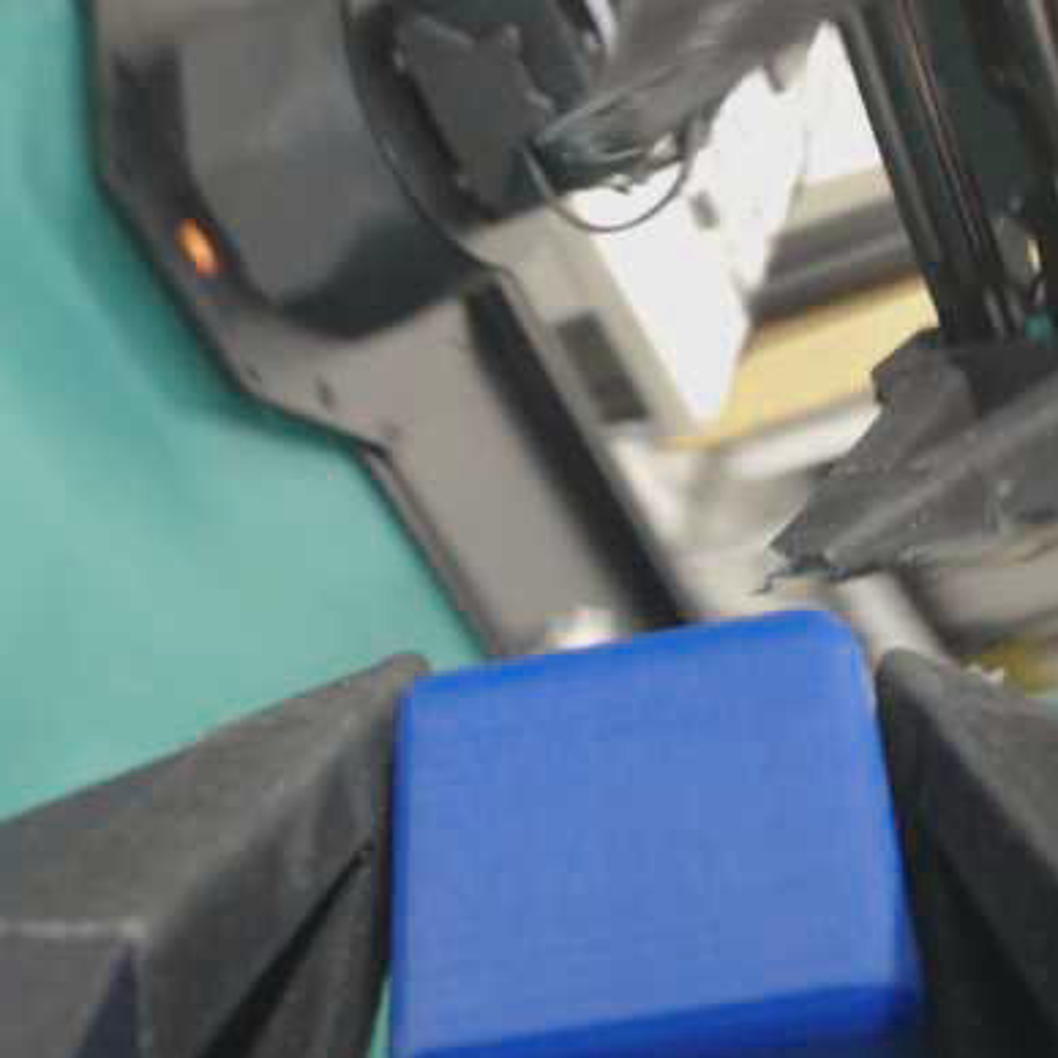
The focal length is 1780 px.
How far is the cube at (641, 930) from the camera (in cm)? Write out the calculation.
Real span ≈ 3.6 cm
Opposite edges: (389, 972), (903, 888)
Span in pixels = √((903 - 389)² + (972 - 888)²) = 521 px
Depth = focal length · real span / span in pixels = 1780 · 3.6 / 521 = 12.3 cm
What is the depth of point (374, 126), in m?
0.564
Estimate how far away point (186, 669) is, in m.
0.553
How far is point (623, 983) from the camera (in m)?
0.121
